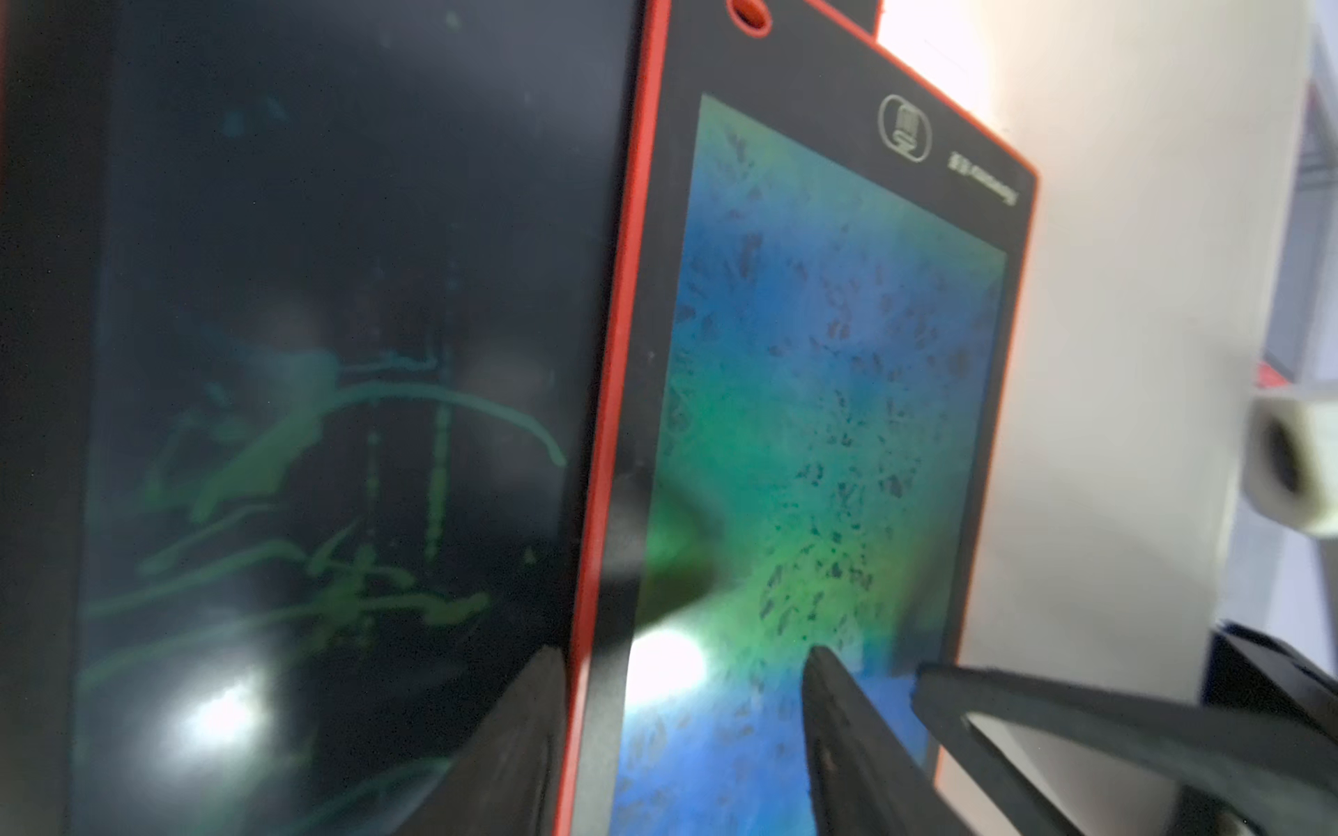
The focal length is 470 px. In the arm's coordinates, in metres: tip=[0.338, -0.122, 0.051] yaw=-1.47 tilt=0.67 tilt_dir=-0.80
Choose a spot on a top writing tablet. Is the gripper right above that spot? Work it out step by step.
Top writing tablet: pixel (833, 398)
Spot straight below the gripper: (660, 663)
Error right in the picture ~ 0.043 m
Error up in the picture ~ 0.052 m
Picture right, in the arm's axes = (cos(yaw), sin(yaw)) = (cos(-1.47), sin(-1.47)) = (0.101, -0.995)
Picture up, in the arm's axes = (-sin(yaw), cos(yaw)) = (0.995, 0.101)
Move = error right * picture right + error up * picture up = 0.043 * (0.101, -0.995) + 0.052 * (0.995, 0.101) = (0.056, -0.038) m
New position = tip + move = (0.338, -0.122) + (0.056, -0.038) = (0.394, -0.160) m
Distance to move = sqrt(0.056**2 + (-0.038)**2) = 0.068 m
Lined up (within 0.02 m)? 0.068 >= 0.02, so no
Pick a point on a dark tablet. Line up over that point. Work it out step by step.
Dark tablet: pixel (290, 363)
Spot straight below the gripper: (660, 663)
Error right in the picture ~ -0.060 m
Error up in the picture ~ 0.059 m
Picture right, in the arm's axes = (cos(yaw), sin(yaw)) = (cos(-1.47), sin(-1.47)) = (0.101, -0.995)
Picture up, in the arm's axes = (-sin(yaw), cos(yaw)) = (0.995, 0.101)
Move = error right * picture right + error up * picture up = -0.060 * (0.101, -0.995) + 0.059 * (0.995, 0.101) = (0.053, 0.066) m
New position = tip + move = (0.338, -0.122) + (0.053, 0.066) = (0.391, -0.056) m
Distance to move = sqrt(0.053**2 + 0.066**2) = 0.085 m
Lined up before moving (within 0.02 m)? 0.085 >= 0.02, so no
